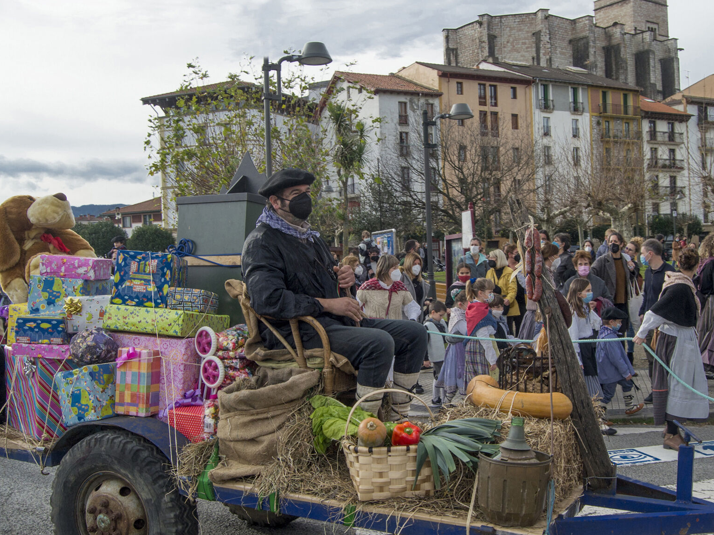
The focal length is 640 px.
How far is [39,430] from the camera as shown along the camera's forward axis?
13.7 feet

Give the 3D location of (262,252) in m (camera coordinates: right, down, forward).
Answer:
(-0.54, -0.08, 3.63)

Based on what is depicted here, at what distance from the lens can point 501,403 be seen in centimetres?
339

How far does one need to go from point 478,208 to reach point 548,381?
124ft

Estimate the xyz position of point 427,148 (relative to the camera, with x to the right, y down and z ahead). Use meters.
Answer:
(1.90, -3.17, 17.09)

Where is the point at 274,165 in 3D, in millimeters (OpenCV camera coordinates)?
(-2649, -3278, 20563)

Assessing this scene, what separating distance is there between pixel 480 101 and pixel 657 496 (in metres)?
60.2

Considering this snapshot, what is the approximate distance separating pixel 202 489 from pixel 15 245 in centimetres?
291

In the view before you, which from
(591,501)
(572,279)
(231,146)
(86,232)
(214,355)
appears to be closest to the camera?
(591,501)

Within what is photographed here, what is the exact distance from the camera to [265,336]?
147 inches

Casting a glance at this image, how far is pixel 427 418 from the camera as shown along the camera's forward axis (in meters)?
3.64

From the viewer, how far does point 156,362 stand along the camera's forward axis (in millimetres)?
3909

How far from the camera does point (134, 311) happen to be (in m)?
4.11

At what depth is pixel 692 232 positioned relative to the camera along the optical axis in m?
57.2

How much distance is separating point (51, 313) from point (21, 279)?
3.34ft

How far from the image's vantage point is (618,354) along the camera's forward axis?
7.75 metres

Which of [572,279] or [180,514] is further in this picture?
[572,279]

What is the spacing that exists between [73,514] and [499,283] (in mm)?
8033

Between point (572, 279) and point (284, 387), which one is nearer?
point (284, 387)

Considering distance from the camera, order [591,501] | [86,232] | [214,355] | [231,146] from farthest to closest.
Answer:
1. [86,232]
2. [231,146]
3. [214,355]
4. [591,501]

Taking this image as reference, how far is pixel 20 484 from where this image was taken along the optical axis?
587 centimetres

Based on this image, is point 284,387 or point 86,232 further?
point 86,232

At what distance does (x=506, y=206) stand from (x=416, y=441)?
1.37m
